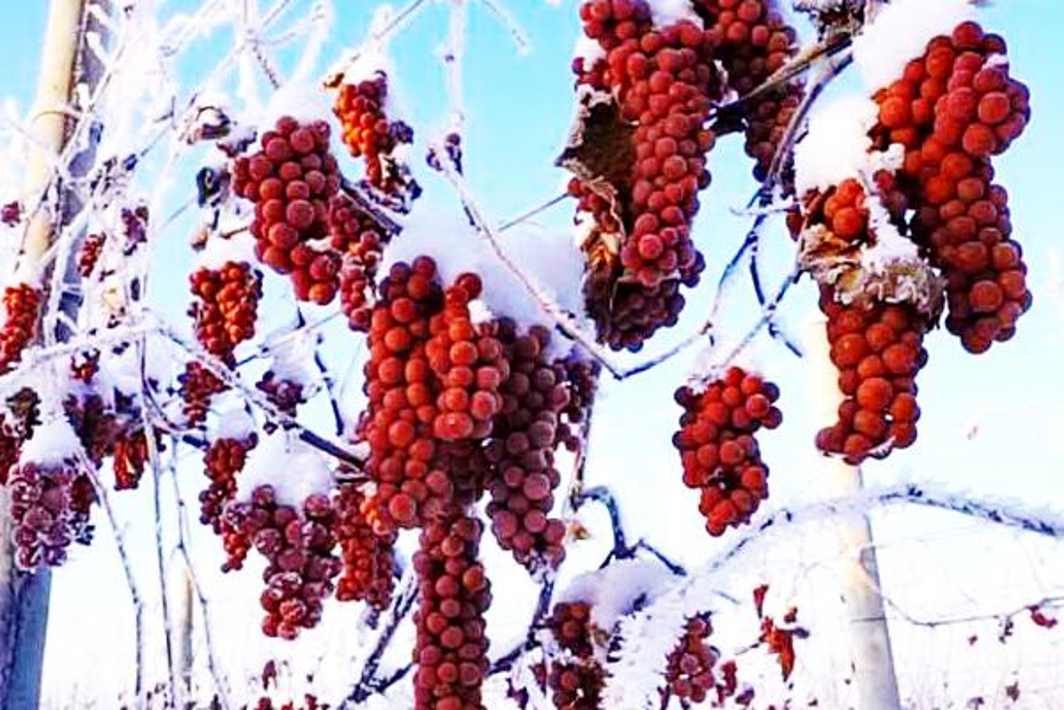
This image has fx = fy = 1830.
**I'd like to know the width of the grape bunch seen at [958, 174].
1) 19.9cm 2) 6.5cm 3) 3.7cm 4) 11.4cm**
2)

**From the image, estimate how long the grape bunch seen at [958, 174] really is.
1) 16.5cm 2) 8.5cm**
1)

